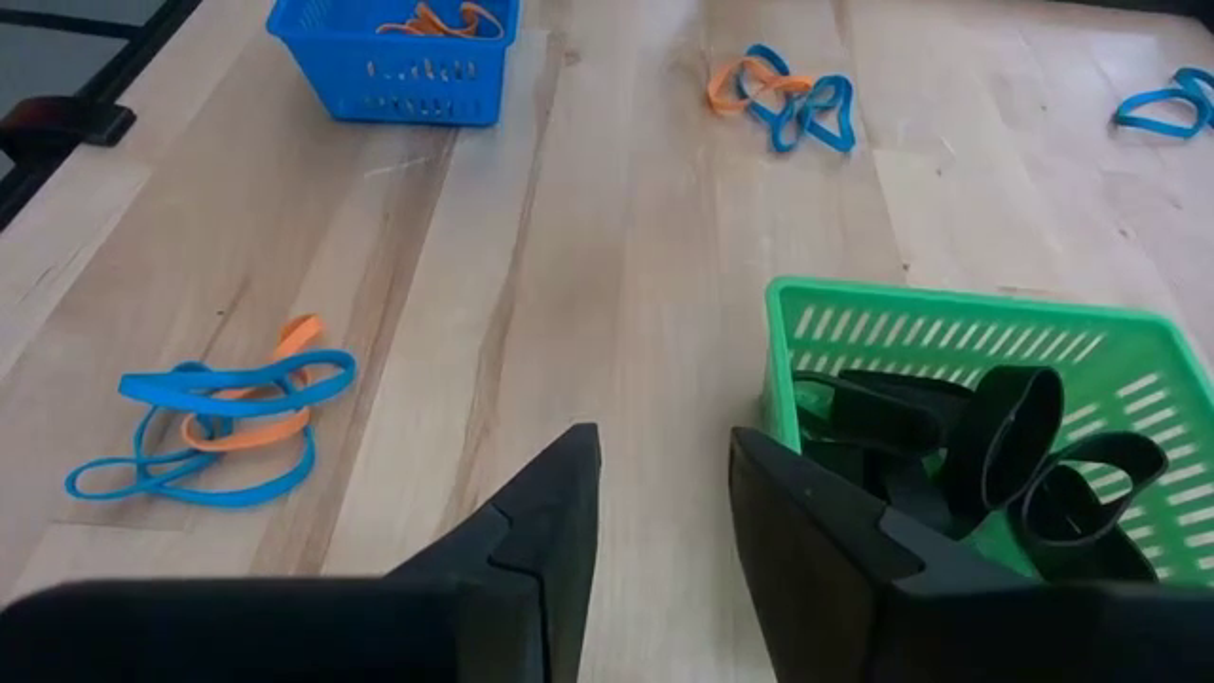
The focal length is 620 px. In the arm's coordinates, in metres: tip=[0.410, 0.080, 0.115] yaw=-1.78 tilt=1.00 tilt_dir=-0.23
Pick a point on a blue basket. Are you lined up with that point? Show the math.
Blue basket: pixel (389, 76)
Where the gripper would land, going straight down: (630, 612)
Offset right in the image ≈ -0.118 m
Offset up in the image ≈ 0.234 m
Image right, in the arm's axes = (cos(yaw), sin(yaw)) = (cos(-1.78), sin(-1.78)) = (-0.208, -0.978)
Image up, in the arm's axes = (-sin(yaw), cos(yaw)) = (0.978, -0.208)
Move = offset right × image right + offset up × image up = -0.118 × (-0.208, -0.978) + 0.234 × (0.978, -0.208) = (0.253, 0.067) m
Target = tip + move = (0.410, 0.080) + (0.253, 0.067) = (0.663, 0.147) m
Length of the move = √(0.253² + 0.067²) = 0.262 m
Lined up (within 0.02 m)? 0.262 ≥ 0.02, so no
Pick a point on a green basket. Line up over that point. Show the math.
Green basket: pixel (900, 331)
Where the gripper would land, going straight down: (630, 612)
Offset right in the image ≈ 0.100 m
Offset up in the image ≈ 0.091 m
Image right, in the arm's axes = (cos(yaw), sin(yaw)) = (cos(-1.78), sin(-1.78)) = (-0.208, -0.978)
Image up, in the arm's axes = (-sin(yaw), cos(yaw)) = (0.978, -0.208)
Move = offset right × image right + offset up × image up = 0.100 × (-0.208, -0.978) + 0.091 × (0.978, -0.208) = (0.068, -0.117) m
Target = tip + move = (0.410, 0.080) + (0.068, -0.117) = (0.478, -0.037) m
Length of the move = √(0.068² + (-0.117)²) = 0.135 m
Lined up before the move (within 0.02 m)? 0.135 ≥ 0.02, so no
